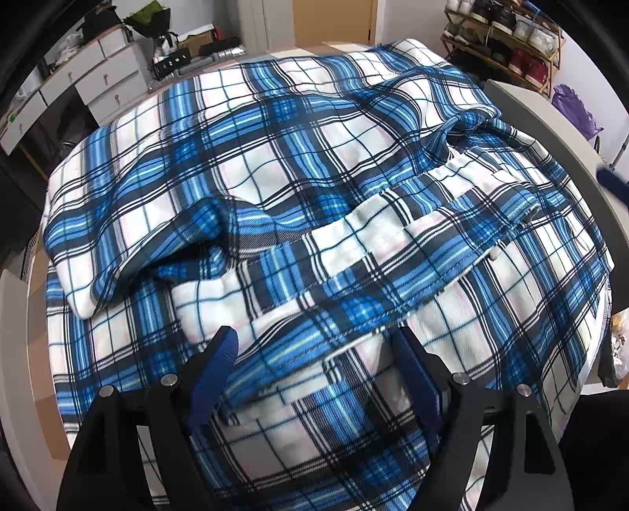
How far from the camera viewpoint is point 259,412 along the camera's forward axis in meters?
0.106

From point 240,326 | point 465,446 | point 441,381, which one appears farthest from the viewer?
point 240,326

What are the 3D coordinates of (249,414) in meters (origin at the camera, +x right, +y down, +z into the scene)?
(-0.033, 0.075, 0.105)

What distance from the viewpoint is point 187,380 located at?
7.1 centimetres

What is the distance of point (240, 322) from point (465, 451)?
118 millimetres

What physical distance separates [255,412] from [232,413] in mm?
13

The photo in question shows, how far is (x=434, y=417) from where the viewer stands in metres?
0.061

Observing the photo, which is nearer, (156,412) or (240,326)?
(156,412)

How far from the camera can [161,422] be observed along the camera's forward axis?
50 mm

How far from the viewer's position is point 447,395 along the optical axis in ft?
0.209

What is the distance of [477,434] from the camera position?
0.043m

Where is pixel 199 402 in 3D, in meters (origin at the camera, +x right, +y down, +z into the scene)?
(-0.040, 0.046, 0.068)

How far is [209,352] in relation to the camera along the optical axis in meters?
0.089

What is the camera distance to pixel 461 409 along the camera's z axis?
54 mm

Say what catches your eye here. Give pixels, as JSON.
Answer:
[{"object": "large blue-and-white plaid shirt", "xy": [315, 204]}]

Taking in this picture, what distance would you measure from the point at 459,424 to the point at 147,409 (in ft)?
0.308

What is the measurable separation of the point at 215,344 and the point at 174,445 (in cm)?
5.4
